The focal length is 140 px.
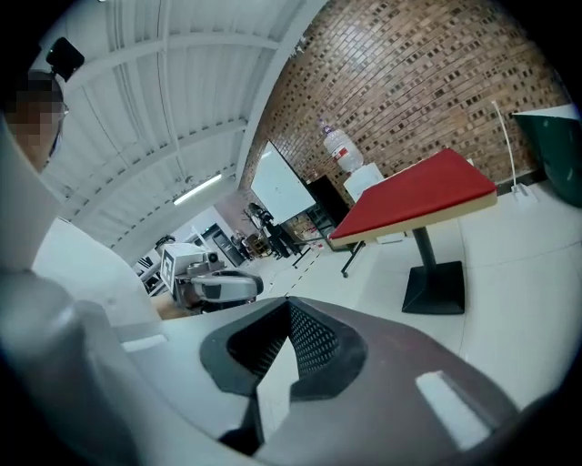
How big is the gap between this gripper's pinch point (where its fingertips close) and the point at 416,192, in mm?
571

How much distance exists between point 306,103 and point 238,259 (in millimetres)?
4532

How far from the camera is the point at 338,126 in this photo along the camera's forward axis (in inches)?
50.83

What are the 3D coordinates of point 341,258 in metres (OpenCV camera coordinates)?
(0.702, 0.373, 1.819)

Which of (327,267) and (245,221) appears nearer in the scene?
(327,267)

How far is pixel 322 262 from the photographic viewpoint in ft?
6.82

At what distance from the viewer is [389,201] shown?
492 mm

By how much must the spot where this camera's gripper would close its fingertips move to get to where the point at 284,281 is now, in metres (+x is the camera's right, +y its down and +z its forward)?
(-0.106, 0.842, 2.238)

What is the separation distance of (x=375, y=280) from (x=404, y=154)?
1.26 metres

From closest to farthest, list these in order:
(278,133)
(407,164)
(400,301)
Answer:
(400,301), (407,164), (278,133)

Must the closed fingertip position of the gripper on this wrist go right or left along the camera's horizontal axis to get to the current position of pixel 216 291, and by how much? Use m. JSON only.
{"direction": "left", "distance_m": 0.099}

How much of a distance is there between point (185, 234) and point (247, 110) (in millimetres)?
3512

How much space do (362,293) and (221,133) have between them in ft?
9.96

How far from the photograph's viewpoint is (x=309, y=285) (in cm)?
177.8

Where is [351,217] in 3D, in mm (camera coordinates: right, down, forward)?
(308, -71, 662)

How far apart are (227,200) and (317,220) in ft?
11.31

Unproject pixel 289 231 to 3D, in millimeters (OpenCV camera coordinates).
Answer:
(-19, 13, 2724)

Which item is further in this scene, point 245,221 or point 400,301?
point 245,221

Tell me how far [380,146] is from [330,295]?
1.65 metres

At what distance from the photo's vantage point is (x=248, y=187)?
3570 millimetres

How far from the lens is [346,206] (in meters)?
1.89

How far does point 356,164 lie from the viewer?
47.63 inches

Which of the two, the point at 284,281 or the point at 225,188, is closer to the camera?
the point at 284,281

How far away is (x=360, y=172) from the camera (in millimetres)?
1170

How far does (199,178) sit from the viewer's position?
2958 millimetres

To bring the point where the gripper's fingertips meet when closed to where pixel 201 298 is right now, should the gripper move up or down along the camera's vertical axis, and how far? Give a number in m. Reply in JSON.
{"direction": "down", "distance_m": 0.057}

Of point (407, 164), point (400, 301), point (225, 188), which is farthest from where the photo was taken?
point (225, 188)
